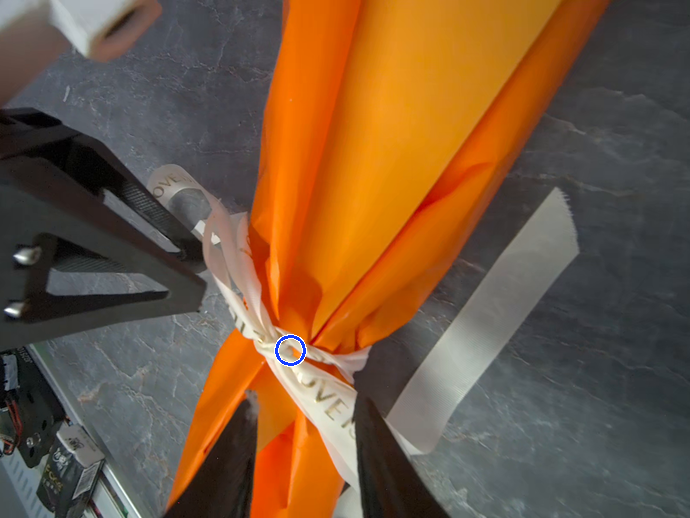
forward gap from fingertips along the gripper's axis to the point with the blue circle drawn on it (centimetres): 3.5
